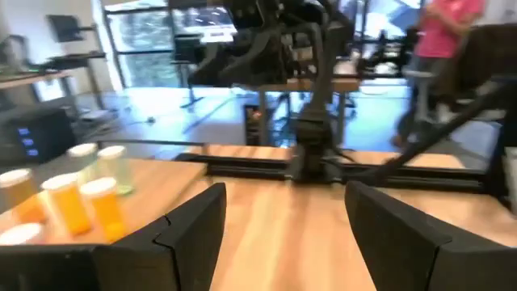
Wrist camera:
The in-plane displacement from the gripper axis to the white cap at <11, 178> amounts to 0.270 m left and 0.066 m down.
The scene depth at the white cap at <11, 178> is 0.269 m.
